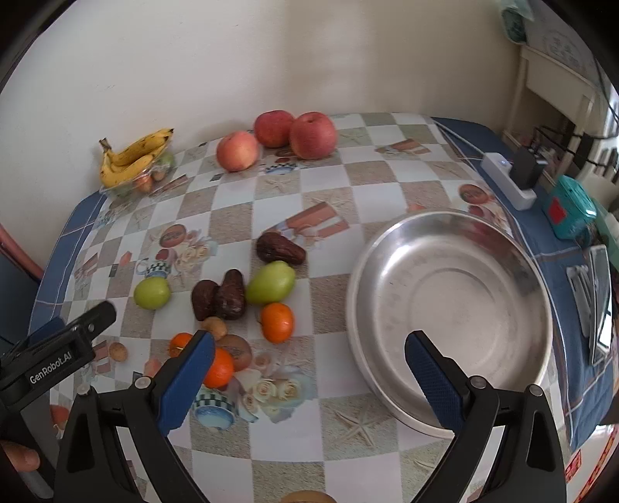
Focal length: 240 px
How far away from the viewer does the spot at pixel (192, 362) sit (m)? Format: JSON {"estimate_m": 0.083}
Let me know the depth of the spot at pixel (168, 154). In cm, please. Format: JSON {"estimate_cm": 40.4}
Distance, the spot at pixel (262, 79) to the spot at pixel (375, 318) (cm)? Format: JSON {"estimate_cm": 47.5}
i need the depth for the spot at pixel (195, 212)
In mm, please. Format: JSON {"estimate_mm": 327}
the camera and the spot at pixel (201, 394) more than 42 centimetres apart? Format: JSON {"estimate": false}
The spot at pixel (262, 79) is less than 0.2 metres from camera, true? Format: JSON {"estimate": false}
